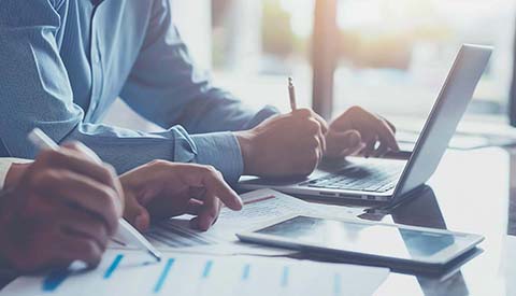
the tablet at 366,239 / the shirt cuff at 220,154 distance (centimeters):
29.3
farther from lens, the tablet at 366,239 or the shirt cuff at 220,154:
shirt cuff
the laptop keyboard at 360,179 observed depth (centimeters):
137.2
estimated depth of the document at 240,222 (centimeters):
114.5
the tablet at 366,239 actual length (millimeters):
230
